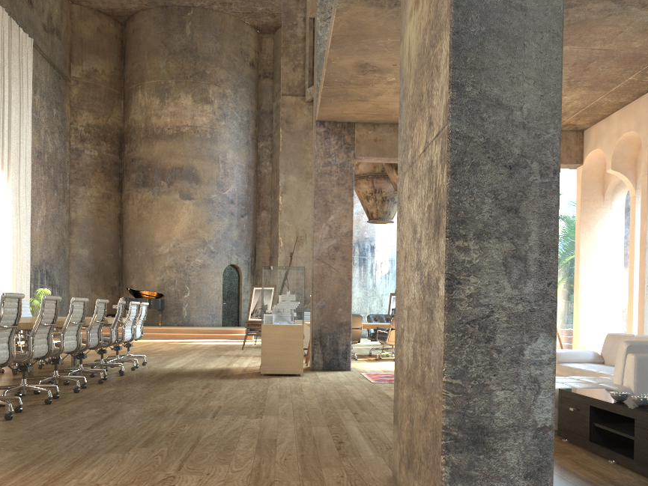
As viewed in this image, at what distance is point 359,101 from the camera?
9477 mm

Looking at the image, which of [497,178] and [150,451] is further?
[150,451]

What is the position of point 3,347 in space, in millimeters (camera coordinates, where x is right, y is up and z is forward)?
(-2676, -869, 5471)

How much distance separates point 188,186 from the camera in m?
23.7

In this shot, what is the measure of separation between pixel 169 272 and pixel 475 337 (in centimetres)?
2171

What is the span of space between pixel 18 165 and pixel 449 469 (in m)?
18.8

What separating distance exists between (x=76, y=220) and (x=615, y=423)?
73.1 ft

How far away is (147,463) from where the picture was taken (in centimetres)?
375

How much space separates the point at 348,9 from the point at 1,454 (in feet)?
16.5

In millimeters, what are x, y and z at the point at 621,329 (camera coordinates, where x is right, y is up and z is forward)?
(13232, -3849, 28846)

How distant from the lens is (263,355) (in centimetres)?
911

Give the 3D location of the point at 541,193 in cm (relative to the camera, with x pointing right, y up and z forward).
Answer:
(84, 19, 257)

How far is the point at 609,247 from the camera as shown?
10.6 m

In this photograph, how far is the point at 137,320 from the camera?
412 inches

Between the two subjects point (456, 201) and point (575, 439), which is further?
point (575, 439)

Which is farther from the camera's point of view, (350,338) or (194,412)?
(350,338)

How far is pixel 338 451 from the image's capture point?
13.6ft

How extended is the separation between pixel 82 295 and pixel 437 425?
22.9 meters

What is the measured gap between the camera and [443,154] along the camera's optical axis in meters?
2.64

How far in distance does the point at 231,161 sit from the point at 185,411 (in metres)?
19.3

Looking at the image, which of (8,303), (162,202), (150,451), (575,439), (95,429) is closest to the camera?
(150,451)

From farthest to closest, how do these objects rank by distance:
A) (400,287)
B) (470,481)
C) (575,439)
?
1. (575,439)
2. (400,287)
3. (470,481)

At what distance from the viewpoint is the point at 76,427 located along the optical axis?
486 centimetres
